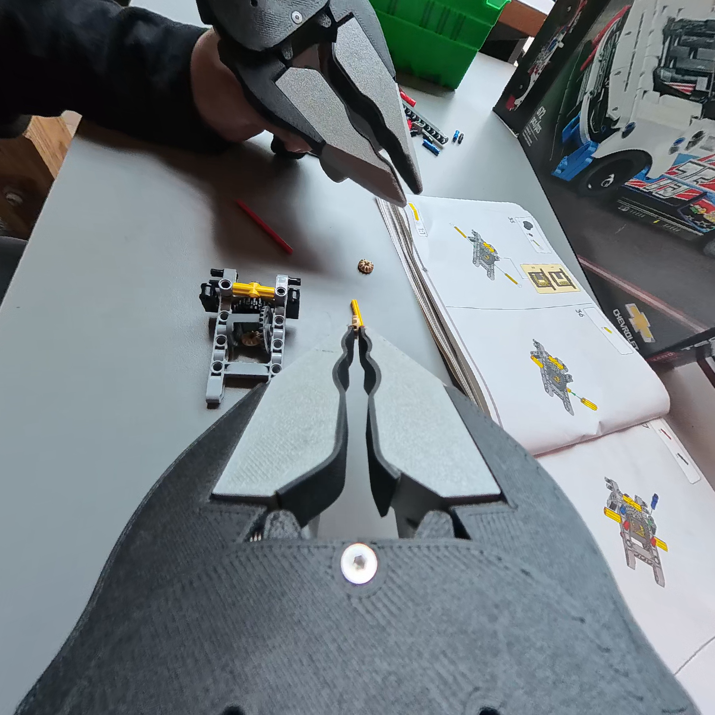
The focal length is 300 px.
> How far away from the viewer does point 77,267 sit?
182 millimetres
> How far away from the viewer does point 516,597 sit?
46 millimetres
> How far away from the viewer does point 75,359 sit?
160 millimetres
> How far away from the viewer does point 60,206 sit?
196 millimetres
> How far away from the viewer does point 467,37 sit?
411 millimetres
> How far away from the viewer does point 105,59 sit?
207 millimetres
